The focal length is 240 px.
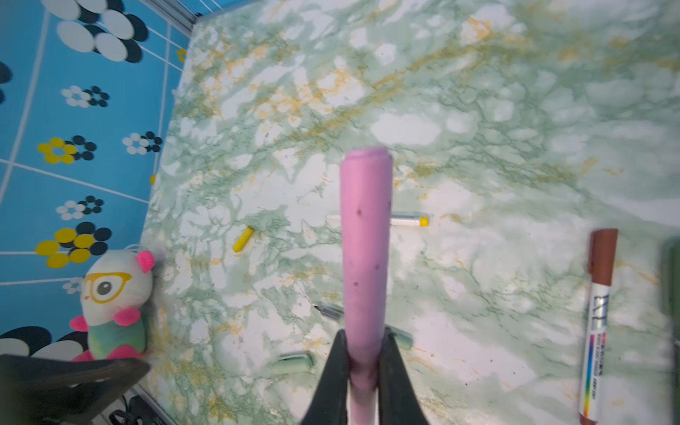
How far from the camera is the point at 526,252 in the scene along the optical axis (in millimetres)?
214

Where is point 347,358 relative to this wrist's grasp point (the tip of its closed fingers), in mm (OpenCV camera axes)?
(-2, -3, -15)

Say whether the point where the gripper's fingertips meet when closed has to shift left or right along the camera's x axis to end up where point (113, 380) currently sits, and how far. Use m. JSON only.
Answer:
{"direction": "left", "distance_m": 0.154}

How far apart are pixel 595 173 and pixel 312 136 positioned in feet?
1.013

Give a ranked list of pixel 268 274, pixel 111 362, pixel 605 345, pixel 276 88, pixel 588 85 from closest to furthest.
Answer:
pixel 111 362, pixel 605 345, pixel 588 85, pixel 268 274, pixel 276 88

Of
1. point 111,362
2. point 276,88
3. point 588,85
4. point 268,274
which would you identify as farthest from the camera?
point 276,88

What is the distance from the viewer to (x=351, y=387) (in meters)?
0.078

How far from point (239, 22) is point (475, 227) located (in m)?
0.562

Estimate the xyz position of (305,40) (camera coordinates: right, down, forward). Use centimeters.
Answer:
(-7.7, -25.3, 38.3)

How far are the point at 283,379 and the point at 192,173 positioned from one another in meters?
0.387

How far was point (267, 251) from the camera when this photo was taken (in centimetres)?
34.6

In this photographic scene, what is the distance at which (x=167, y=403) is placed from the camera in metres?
0.387

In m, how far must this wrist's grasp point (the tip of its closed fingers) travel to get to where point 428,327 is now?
0.173

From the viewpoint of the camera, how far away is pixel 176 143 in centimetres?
51.0

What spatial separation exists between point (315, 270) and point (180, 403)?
1.042ft

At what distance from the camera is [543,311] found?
20.2 centimetres

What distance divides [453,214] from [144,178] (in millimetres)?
668

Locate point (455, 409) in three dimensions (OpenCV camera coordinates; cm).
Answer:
(9.4, 17.3, 21.8)

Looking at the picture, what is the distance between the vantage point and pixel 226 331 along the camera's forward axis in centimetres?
35.6

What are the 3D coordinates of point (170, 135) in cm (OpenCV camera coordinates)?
(-40.6, -15.1, 52.6)

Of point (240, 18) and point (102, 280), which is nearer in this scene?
point (102, 280)

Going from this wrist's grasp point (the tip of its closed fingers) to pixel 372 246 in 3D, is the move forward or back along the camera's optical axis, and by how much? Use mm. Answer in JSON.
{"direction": "back", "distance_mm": 35}

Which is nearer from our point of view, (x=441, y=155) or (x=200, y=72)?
(x=441, y=155)

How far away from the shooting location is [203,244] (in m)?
0.413

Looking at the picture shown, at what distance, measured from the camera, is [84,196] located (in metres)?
0.475

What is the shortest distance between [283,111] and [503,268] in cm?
35.6

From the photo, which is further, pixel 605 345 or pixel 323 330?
pixel 323 330
